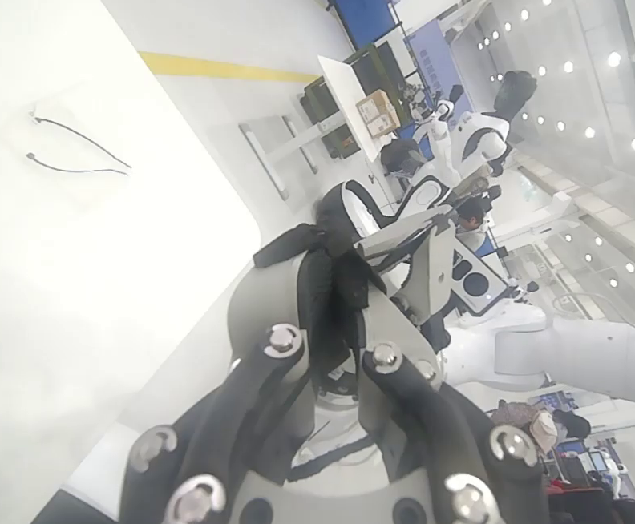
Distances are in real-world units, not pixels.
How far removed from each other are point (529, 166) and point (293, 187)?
5613 millimetres

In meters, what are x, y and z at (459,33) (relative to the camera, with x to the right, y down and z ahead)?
(2.457, -3.891, 5.933)

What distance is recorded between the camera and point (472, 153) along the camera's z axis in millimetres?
1966

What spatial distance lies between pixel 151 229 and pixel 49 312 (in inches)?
5.87

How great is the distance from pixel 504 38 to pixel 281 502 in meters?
7.718

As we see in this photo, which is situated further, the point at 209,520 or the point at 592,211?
the point at 592,211

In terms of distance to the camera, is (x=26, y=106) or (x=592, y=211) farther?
(x=592, y=211)

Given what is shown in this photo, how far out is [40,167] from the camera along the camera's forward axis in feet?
1.176

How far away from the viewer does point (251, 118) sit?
87.78 inches

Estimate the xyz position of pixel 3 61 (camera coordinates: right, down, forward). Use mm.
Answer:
(-301, -194, 371)

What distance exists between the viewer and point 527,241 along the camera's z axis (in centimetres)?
596.5

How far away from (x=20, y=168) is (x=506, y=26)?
7628 millimetres

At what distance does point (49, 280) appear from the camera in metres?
0.324

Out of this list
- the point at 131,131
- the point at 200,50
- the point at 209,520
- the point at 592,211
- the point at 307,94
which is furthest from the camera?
the point at 592,211

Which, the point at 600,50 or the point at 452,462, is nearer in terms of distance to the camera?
the point at 452,462

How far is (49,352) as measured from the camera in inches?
11.91

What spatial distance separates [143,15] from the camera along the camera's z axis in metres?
1.747

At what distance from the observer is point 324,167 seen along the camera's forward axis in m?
2.962

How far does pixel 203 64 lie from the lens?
79.08 inches

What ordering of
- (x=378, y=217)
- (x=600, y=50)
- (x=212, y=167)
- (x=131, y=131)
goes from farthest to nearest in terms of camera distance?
(x=600, y=50), (x=378, y=217), (x=212, y=167), (x=131, y=131)

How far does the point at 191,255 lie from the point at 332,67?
69.60 inches

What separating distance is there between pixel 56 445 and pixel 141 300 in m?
0.144

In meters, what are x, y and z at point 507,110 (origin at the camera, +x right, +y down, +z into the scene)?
(1.093, -0.866, 1.967)
